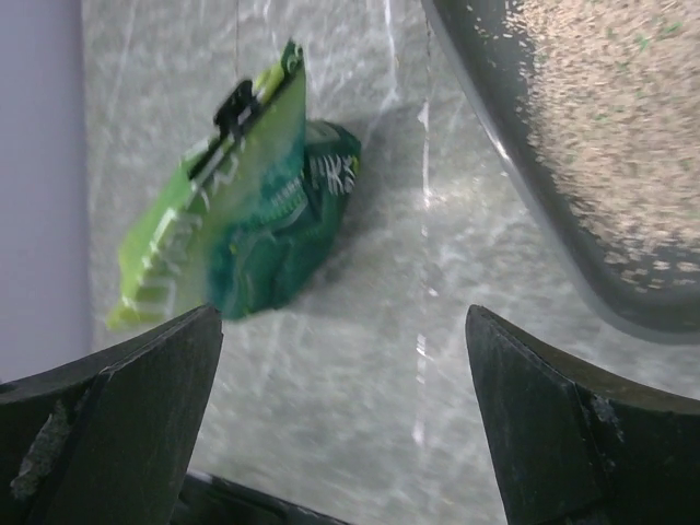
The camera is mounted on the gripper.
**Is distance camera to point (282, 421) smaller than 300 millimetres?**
No.

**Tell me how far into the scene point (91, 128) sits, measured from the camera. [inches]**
23.8

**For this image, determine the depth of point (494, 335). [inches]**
4.6

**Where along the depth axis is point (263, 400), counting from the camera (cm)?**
49.7

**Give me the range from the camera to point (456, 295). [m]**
0.389

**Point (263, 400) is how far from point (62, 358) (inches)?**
13.9

